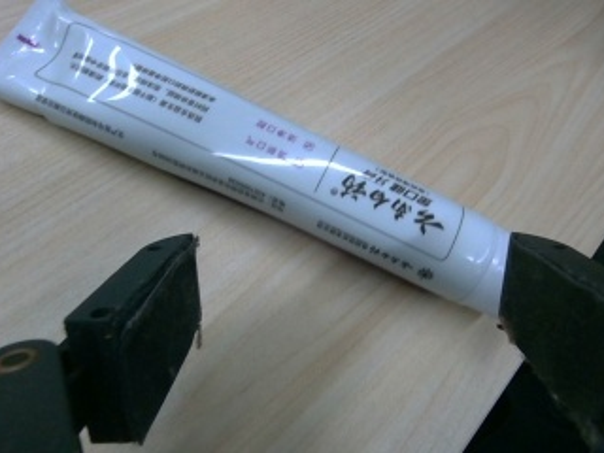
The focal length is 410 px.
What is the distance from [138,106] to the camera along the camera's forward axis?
13.3 cm

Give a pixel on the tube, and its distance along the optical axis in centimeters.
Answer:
(231, 142), 12.9 centimeters

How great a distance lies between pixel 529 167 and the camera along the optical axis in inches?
7.01

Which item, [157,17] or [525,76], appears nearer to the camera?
[157,17]

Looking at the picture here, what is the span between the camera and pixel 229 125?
0.130 metres

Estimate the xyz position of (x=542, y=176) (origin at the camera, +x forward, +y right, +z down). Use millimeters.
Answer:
(177, 107, -22)

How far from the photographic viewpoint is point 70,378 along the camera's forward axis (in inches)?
2.46

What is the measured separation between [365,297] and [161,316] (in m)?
0.081

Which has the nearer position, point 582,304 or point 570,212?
point 582,304

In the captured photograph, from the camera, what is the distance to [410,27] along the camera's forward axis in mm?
201

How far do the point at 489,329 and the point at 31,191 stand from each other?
0.161 meters

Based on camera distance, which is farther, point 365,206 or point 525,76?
point 525,76

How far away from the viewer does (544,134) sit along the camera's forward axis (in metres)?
0.188

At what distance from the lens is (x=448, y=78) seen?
0.628 ft

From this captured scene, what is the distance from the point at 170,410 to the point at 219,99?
3.75 inches

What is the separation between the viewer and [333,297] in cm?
13.8

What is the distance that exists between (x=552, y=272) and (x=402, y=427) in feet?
0.246

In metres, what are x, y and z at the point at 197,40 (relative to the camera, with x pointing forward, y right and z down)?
(0.173, -0.044, -0.078)
